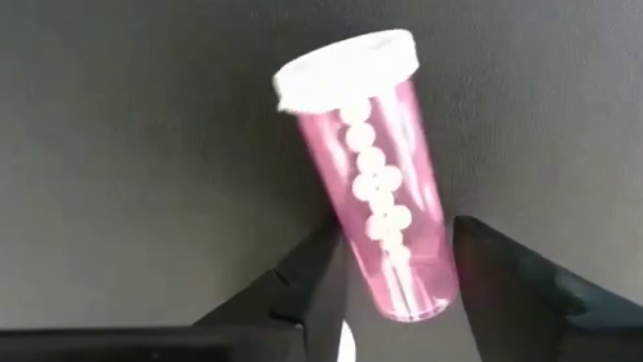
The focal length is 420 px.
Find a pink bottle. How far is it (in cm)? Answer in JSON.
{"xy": [345, 85], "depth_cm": 7.9}
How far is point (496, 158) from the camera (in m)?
0.11
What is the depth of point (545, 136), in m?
0.11
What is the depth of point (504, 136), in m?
0.10
